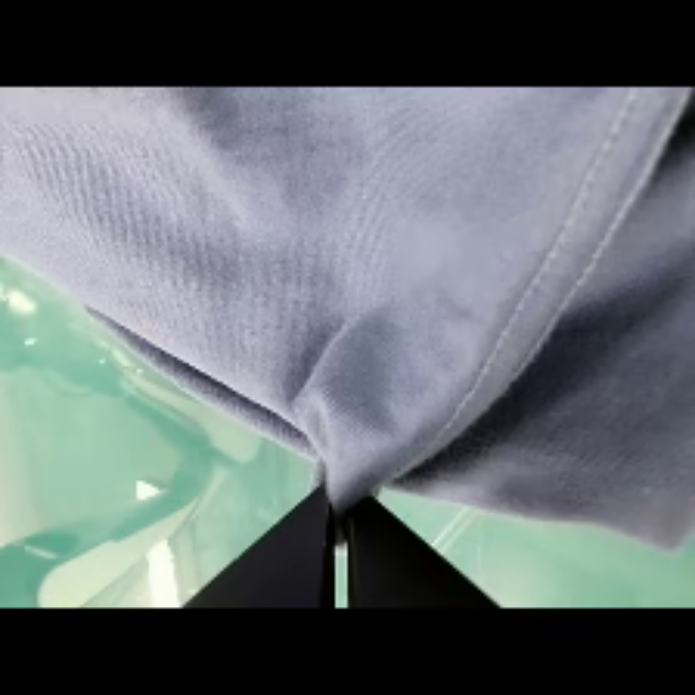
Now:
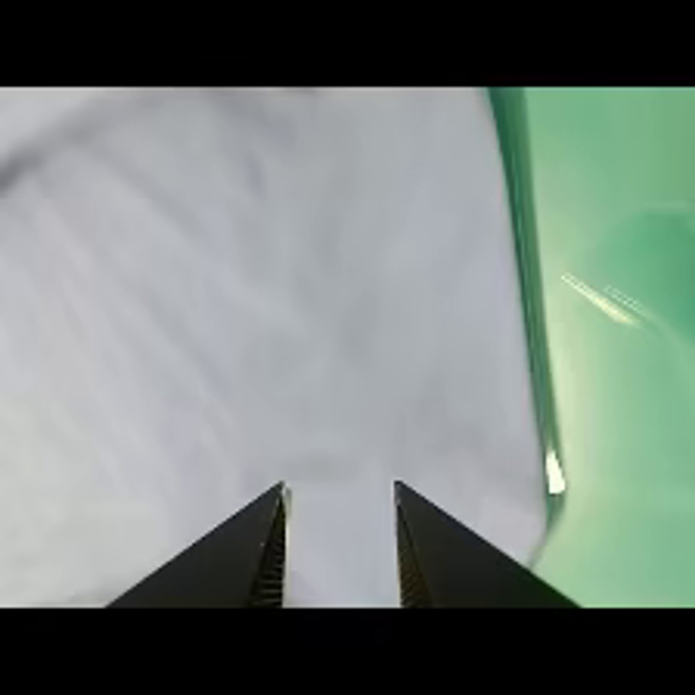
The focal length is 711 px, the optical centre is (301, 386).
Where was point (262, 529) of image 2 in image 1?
on the gripper
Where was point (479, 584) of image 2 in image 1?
on the gripper
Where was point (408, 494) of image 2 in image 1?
on the gripper
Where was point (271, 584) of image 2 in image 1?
on the gripper
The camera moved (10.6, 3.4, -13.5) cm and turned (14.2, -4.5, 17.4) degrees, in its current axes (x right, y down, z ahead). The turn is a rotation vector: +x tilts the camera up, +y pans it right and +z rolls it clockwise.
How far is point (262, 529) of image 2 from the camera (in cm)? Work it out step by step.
Same point in image 1: it moves with the camera, so can't triangulate
Depth: about 13.3 cm
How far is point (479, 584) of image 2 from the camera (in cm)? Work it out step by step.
Same point in image 1: it moves with the camera, so can't triangulate
Depth: about 10.9 cm
